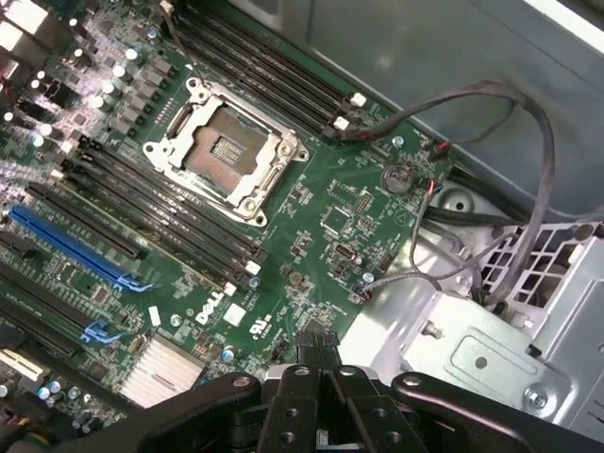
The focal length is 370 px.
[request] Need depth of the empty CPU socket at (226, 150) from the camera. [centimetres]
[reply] Its depth is about 26.6 centimetres.
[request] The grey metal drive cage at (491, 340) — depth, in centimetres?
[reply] Depth: 18.9 centimetres.
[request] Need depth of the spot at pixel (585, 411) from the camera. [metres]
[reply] Depth: 0.196 metres.
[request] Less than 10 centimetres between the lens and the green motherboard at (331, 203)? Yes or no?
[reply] No
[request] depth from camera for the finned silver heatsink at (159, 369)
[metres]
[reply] Looks like 0.255 metres.
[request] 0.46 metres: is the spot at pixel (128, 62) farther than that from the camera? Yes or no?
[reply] No
